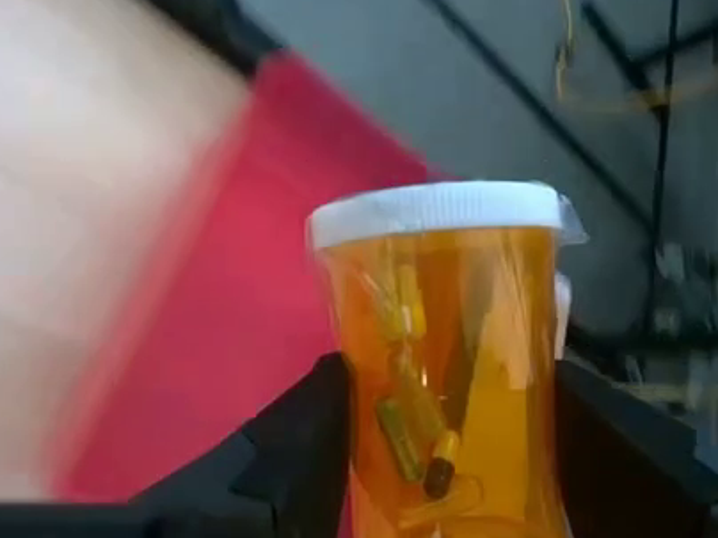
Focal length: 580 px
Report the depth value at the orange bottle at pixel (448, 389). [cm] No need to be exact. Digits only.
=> 8
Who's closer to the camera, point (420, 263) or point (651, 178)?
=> point (420, 263)
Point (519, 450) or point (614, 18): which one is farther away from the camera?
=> point (614, 18)
